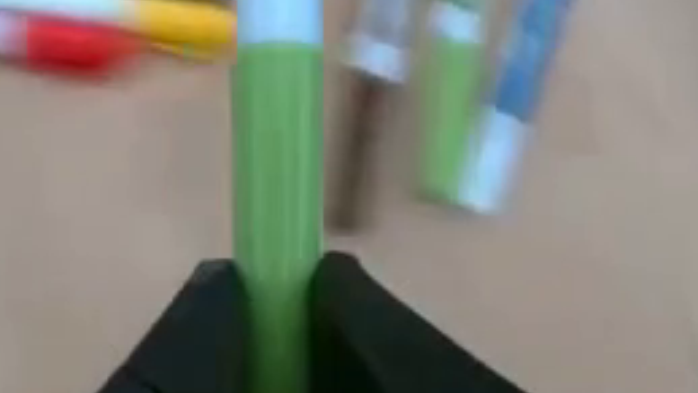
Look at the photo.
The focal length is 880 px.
**Measure how far pixel 25,41 and pixel 63,119 are from each other. (Unit: millimetres)**
Around 26 mm

**Camera-to-pixel 370,14 range (millimetres)?**
Around 271 mm

**From where this photo was taken, how far away is pixel 419,297 (millimetres)?**
Around 255 mm

